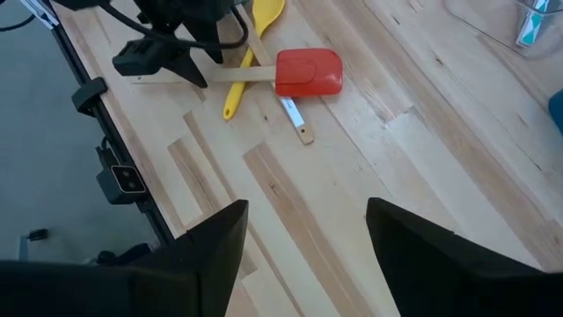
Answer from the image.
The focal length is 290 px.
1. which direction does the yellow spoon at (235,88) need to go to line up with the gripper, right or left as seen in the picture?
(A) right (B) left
A
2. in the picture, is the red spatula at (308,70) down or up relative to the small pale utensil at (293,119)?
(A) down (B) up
B
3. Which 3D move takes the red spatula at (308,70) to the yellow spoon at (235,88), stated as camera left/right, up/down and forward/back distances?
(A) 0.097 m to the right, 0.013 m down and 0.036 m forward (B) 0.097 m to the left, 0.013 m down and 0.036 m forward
B
